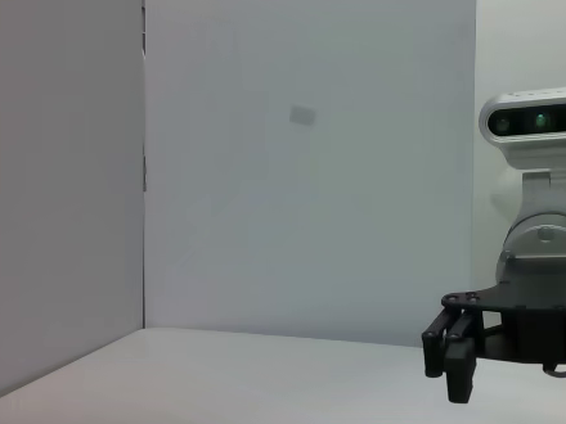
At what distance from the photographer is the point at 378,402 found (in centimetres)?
73.1

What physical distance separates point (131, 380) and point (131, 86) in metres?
0.35

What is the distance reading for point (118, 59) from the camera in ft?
2.99

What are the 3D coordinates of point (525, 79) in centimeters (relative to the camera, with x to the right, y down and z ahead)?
(49.2, -27.1, 156.5)

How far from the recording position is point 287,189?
95.5 centimetres

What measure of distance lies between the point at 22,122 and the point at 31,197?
0.248ft

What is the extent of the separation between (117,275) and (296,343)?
229mm

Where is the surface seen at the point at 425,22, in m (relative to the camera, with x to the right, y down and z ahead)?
(0.163, -0.218, 0.885)

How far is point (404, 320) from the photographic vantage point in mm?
938

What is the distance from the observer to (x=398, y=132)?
91.1 cm

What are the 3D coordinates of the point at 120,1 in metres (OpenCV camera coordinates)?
(-0.185, -0.241, 0.900)

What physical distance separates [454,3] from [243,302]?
1.450 ft

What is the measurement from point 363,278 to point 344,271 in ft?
0.08

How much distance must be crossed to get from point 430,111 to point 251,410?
39.9cm

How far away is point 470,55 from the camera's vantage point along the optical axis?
34.48 inches

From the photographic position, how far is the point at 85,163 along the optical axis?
872 mm

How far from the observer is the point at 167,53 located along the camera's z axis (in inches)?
37.74

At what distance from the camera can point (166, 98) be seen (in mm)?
969
